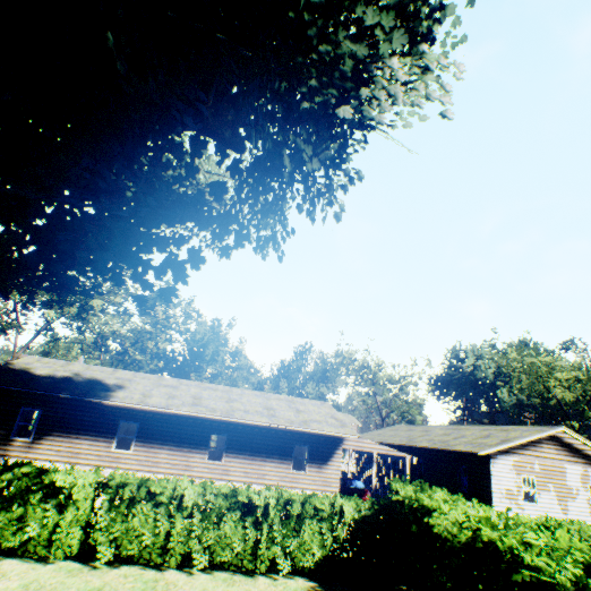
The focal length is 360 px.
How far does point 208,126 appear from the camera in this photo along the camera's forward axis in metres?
10.3

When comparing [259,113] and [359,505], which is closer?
[259,113]

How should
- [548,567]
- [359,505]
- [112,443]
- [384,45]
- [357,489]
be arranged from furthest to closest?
[357,489] > [112,443] > [359,505] > [384,45] > [548,567]

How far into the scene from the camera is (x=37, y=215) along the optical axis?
10.9 m

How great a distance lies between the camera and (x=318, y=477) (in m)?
21.6

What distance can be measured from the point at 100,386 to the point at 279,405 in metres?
11.1

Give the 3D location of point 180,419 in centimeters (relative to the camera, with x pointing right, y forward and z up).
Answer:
(-666, 2082, -718)

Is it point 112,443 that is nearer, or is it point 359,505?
point 359,505

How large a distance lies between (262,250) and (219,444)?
75.3 ft

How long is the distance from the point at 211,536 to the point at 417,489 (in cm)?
618

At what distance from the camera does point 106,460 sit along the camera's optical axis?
63.4 feet

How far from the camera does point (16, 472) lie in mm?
9922

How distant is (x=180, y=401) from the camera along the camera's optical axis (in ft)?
69.8

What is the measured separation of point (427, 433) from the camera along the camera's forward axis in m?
31.9

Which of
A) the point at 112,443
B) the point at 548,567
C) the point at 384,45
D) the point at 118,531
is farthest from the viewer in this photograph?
the point at 112,443

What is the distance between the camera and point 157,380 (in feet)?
80.8

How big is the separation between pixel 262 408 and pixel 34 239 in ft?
52.3

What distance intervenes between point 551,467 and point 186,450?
73.9ft

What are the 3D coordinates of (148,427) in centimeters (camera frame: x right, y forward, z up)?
(-828, 2030, -745)

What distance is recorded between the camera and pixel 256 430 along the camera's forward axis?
71.0 ft

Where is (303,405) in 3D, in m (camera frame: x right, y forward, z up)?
(0.58, 25.91, -7.94)

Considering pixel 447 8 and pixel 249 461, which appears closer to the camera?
pixel 447 8

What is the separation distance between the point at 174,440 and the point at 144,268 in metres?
12.2
